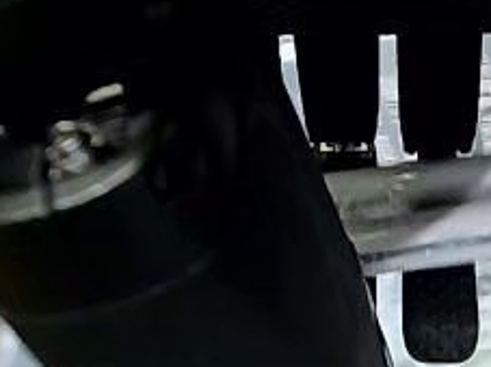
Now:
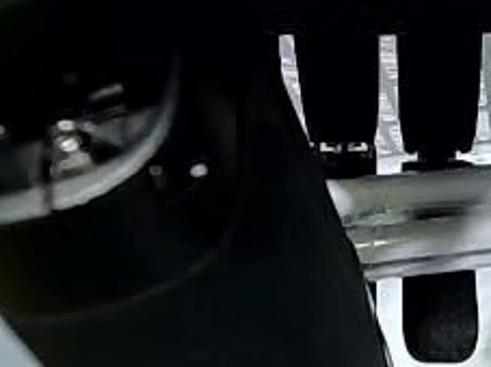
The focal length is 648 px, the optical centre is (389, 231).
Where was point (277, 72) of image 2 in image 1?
on the gripper
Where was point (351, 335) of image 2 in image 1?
on the gripper
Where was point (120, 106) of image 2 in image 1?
on the gripper
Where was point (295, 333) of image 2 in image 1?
on the gripper
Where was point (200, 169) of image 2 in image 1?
on the gripper
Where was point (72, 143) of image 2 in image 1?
on the gripper
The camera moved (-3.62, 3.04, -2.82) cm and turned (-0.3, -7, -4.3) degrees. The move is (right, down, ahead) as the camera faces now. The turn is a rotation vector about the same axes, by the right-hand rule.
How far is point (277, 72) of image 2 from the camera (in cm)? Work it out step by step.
In image 1: it moves with the camera, so can't triangulate
Depth ≈ 6.5 cm
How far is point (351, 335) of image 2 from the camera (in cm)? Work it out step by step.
In image 1: it moves with the camera, so can't triangulate
Depth ≈ 7.5 cm
